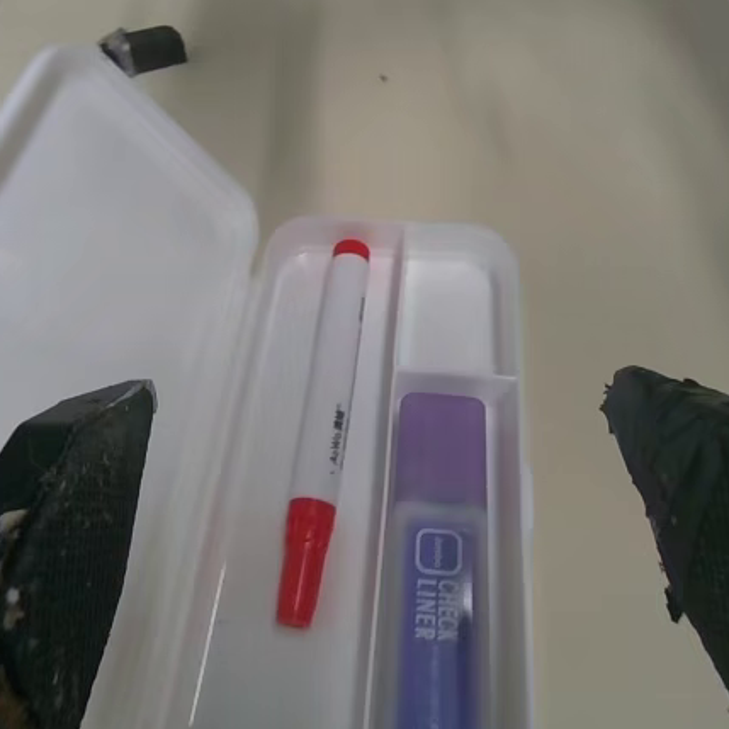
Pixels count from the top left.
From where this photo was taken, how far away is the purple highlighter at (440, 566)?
Roughly 17.0 cm from the viewpoint.

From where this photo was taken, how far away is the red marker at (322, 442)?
Roughly 19.6 cm from the viewpoint.

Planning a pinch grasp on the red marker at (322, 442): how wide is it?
Approximately 1.3 cm.

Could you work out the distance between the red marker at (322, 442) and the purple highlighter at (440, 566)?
I get 4.9 cm.

